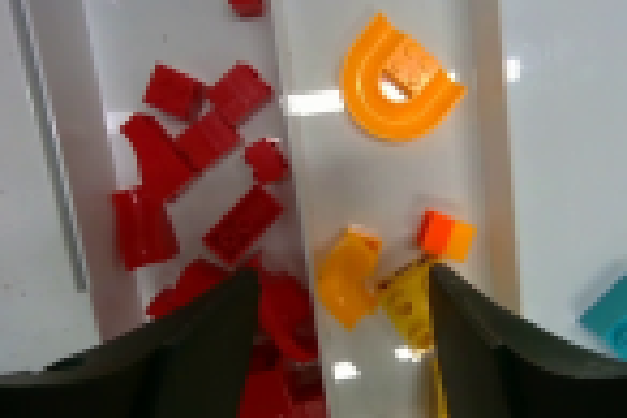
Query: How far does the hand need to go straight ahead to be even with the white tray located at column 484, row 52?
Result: The gripper's remaining advance to be level with the white tray located at column 484, row 52 is 0.086 m.
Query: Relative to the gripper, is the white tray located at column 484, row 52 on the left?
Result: No
